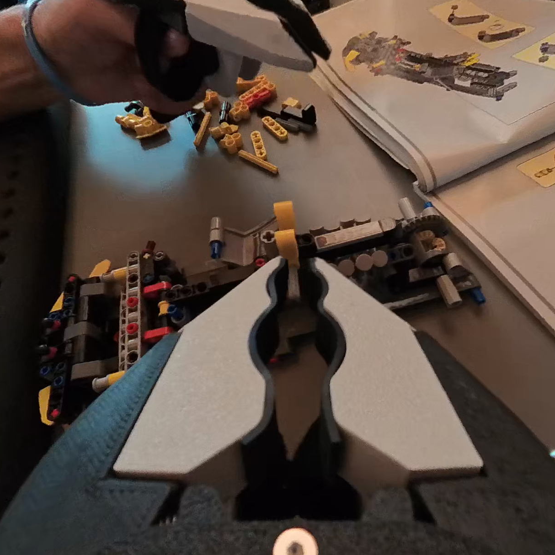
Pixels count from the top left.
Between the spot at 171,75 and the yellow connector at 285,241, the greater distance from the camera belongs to the spot at 171,75.
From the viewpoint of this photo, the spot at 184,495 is 2.4 inches away.
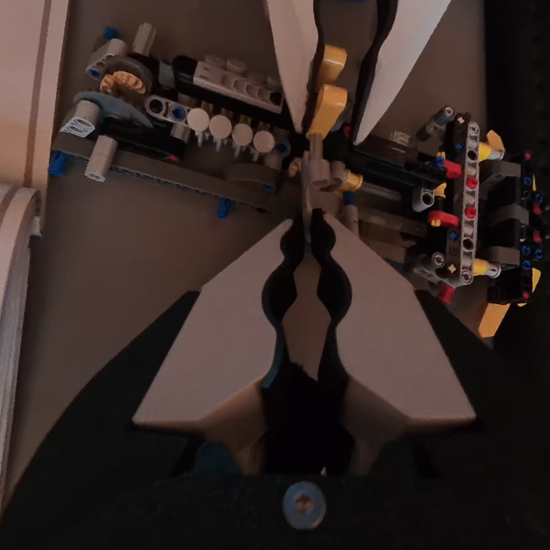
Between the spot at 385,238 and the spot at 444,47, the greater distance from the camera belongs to the spot at 444,47.
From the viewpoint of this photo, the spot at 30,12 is 6.0 inches away.
